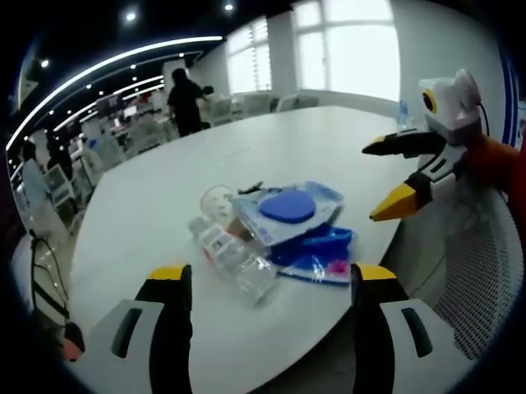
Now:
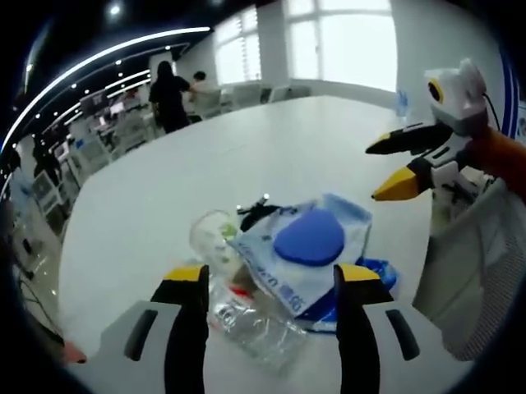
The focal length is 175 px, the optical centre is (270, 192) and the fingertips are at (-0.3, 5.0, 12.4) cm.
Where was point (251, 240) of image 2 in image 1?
[243, 201]
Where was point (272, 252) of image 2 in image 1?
[257, 210]
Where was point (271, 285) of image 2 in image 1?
[253, 226]
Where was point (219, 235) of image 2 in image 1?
[222, 199]
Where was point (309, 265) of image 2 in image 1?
[283, 221]
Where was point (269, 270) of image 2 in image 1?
[253, 218]
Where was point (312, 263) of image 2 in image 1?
[285, 220]
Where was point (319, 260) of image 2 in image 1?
[290, 218]
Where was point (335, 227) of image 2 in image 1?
[309, 201]
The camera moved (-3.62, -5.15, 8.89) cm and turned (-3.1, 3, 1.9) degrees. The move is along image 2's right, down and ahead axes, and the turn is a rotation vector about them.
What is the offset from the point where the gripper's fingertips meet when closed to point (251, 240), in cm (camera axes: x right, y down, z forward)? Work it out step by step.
Same point in image 1: (243, 201)
Lens distortion: small
Corrected for the turn = (243, 201) rotated by (3.1, -3, -1.9) degrees = (234, 193)
Shift in y = 193 - 240 = -47 px
Pixels from centre = 193 - 192 = 1 px
Depth = (focal length * move down - pixels from centre * move ahead) / shift = (175 * (-5.15) - 1 * 8.89) / (-47) = (-901.25 - 8.89) / (-47) = -910.14 / (-47) = 19.4 cm
Right of the camera ~ -2.2 cm
Down from the camera ~ 5.5 cm
From the fingertips = (right, down, depth) - fingertips = (-2.2, 5.5, 19.4) - (-0.3, 5.0, 12.4) = (-1.9, 0.5, 7.0) cm
Would closing now pinch that exact spot? no
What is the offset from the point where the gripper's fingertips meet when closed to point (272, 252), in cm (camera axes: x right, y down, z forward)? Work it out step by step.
Same point in image 1: (257, 210)
Lens distortion: small
Corrected for the turn = (257, 210) rotated by (3.1, -3, -1.9) degrees = (248, 201)
Shift in y = 201 - 252 = -51 px
Pixels from centre = 201 - 192 = 9 px
Depth = (focal length * move down - pixels from centre * move ahead) / shift = (175 * (-5.15) - 9 * 8.89) / (-51) = (-901.25 - 80.01) / (-51) = -981.26 / (-51) = 19.2 cm
Right of the camera ~ 0.2 cm
Down from the camera ~ 6.9 cm
From the fingertips = (right, down, depth) - fingertips = (0.2, 6.9, 19.2) - (-0.3, 5.0, 12.4) = (0.5, 1.9, 6.8) cm
Would closing now pinch that exact spot? no
